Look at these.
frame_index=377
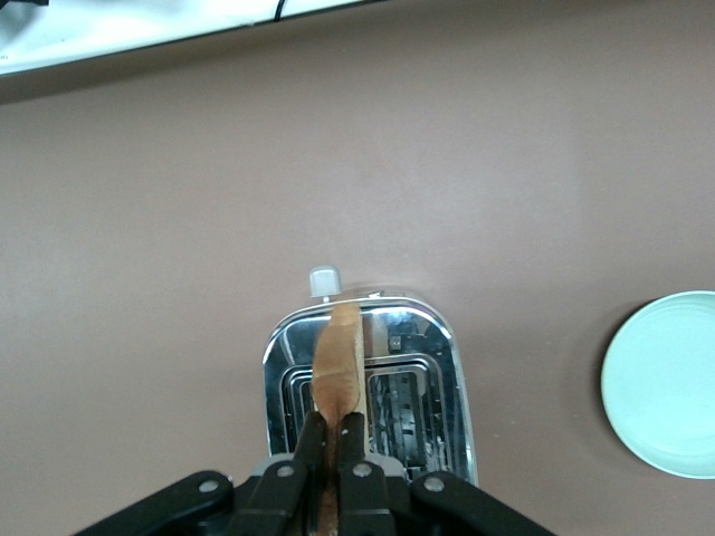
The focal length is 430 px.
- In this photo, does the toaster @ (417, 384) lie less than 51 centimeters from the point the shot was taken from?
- yes
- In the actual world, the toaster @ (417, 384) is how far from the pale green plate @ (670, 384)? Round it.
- Looks like 34 centimeters.
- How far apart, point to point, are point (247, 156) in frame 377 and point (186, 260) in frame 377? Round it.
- Around 15 centimeters.
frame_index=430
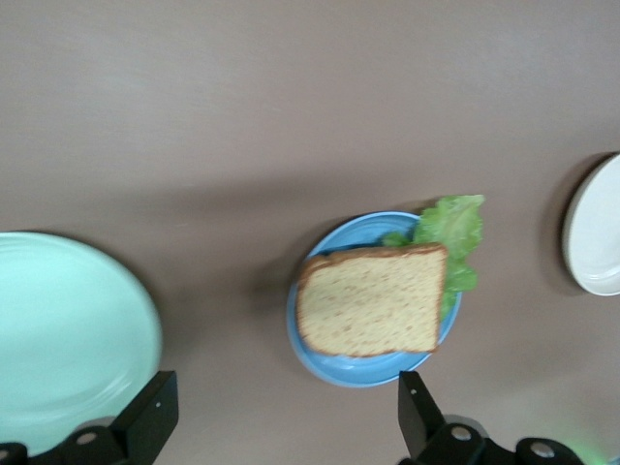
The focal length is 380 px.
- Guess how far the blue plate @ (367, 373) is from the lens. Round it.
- It's about 43 centimeters away.
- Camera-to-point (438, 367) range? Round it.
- It's roughly 48 centimeters from the lens.
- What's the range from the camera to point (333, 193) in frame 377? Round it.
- 51 centimeters or so.
